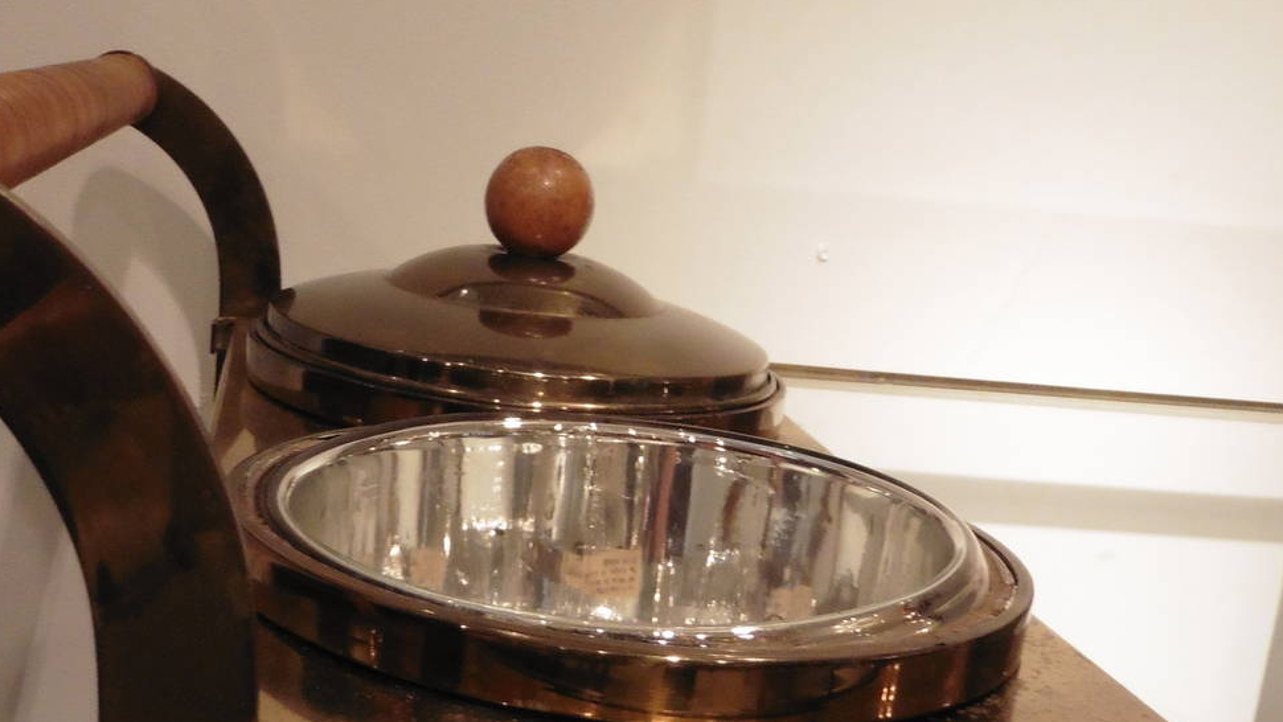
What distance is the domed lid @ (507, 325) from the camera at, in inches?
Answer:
26.9 in
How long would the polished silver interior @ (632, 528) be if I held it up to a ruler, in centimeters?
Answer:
22.3 cm
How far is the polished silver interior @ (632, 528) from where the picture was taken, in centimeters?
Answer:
66.8 cm
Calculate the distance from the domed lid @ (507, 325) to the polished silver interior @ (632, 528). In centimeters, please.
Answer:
8.1 cm
